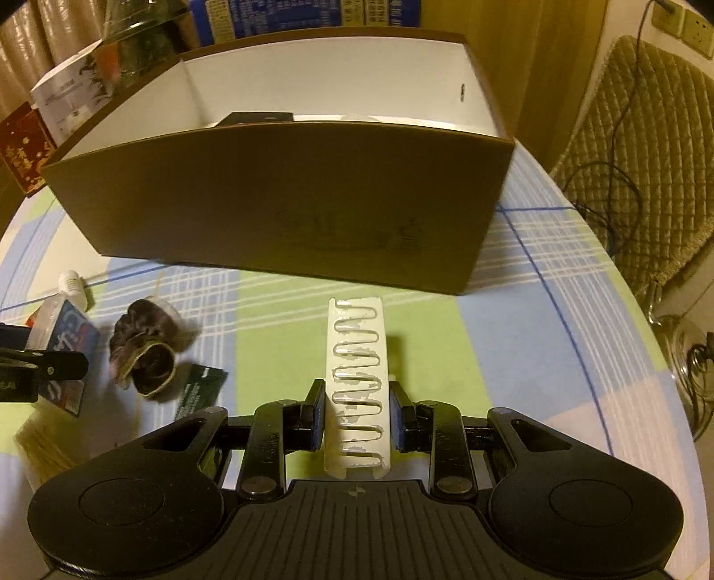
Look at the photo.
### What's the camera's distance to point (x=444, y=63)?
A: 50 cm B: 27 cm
B

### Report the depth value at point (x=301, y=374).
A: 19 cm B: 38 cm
A

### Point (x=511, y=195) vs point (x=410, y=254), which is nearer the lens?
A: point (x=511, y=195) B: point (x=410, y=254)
B

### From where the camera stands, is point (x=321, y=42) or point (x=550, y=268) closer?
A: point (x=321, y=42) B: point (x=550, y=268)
B

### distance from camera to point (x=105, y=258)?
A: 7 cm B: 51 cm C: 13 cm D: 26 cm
D

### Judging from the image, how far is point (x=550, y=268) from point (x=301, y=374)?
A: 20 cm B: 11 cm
A

